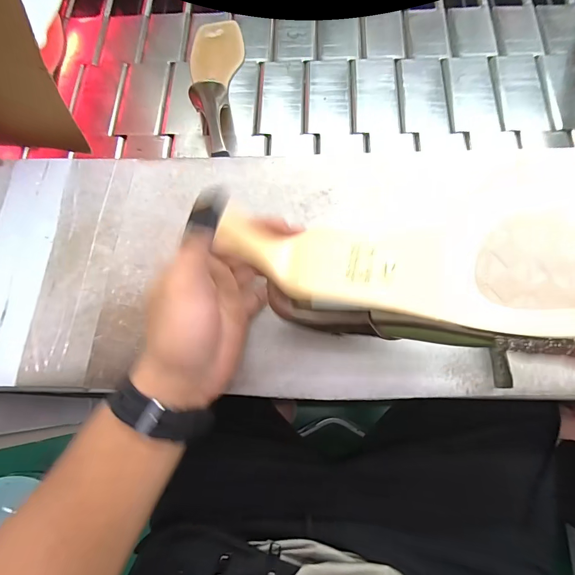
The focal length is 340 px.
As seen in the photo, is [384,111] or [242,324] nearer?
[242,324]

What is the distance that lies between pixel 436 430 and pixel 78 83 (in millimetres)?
694

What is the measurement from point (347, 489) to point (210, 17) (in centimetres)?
72.1

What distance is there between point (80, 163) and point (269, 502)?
484 millimetres

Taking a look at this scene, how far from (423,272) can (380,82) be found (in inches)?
15.86

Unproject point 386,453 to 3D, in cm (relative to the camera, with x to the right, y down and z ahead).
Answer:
(14.2, 23.9, 48.3)

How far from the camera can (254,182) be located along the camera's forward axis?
35.7 cm

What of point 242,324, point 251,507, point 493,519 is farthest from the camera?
point 251,507

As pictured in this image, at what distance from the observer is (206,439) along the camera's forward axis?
1.470ft

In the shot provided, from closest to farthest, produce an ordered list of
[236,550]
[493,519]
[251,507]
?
[236,550], [493,519], [251,507]

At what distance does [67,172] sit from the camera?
0.37 m

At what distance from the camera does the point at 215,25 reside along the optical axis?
49.7cm

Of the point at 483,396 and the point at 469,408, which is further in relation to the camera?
the point at 469,408

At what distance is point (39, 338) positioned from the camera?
0.32 m

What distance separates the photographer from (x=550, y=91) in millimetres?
452

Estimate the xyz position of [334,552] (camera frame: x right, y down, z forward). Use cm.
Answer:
(4.6, 25.9, 33.0)

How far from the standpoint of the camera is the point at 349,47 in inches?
18.91

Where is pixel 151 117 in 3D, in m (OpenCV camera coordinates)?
(-0.185, -0.231, 0.457)

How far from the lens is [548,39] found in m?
0.47

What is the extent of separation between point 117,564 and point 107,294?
0.709 feet

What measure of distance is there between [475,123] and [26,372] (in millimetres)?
579

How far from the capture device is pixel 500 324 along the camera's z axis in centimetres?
15.6

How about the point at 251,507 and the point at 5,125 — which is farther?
the point at 251,507
